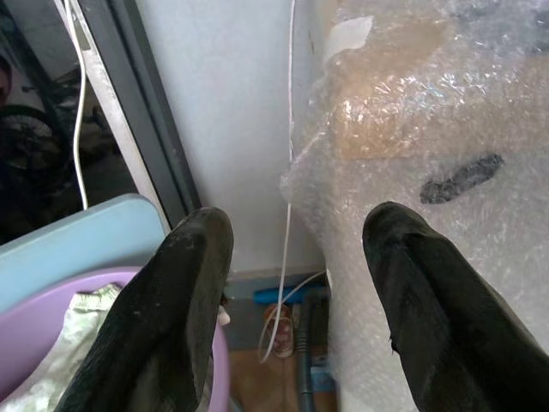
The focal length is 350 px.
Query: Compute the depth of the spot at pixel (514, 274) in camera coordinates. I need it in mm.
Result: 214
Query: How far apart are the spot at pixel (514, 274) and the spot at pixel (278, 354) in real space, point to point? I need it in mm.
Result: 799
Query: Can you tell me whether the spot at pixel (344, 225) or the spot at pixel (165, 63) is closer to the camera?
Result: spot at pixel (344, 225)
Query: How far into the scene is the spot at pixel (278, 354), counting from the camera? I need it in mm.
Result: 918
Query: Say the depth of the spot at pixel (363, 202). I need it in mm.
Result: 224
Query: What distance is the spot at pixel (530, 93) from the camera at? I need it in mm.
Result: 173
